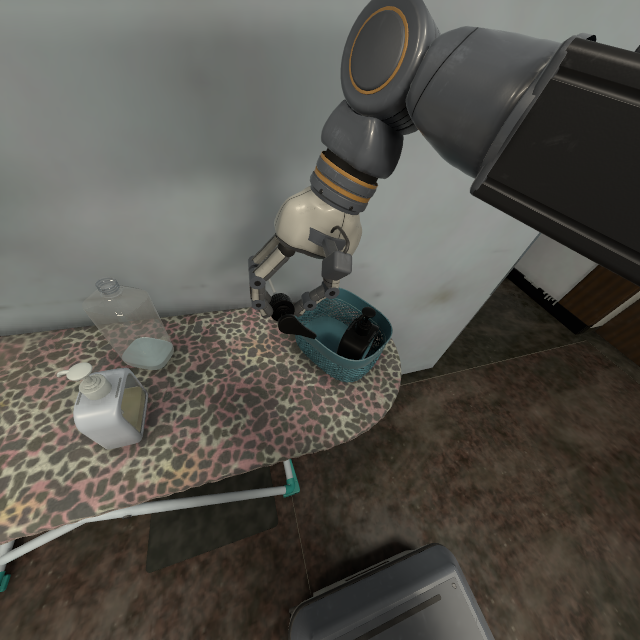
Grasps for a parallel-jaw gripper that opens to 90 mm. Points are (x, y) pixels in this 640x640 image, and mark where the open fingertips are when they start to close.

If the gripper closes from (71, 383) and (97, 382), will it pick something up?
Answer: No

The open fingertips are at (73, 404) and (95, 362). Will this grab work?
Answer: Yes

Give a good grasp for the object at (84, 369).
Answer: [[71, 395], [102, 367]]

